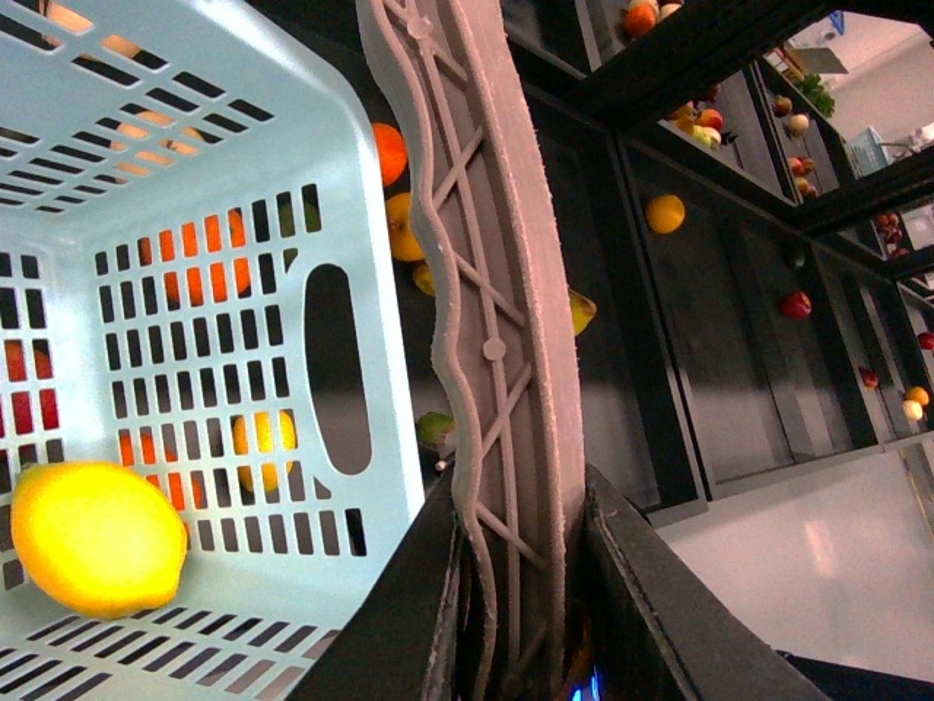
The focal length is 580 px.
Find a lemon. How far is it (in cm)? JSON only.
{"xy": [98, 536], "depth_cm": 27.0}
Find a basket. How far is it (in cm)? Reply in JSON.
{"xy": [172, 332], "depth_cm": 32.3}
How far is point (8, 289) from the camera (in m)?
0.297
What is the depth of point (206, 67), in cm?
21.8
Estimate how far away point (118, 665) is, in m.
0.245
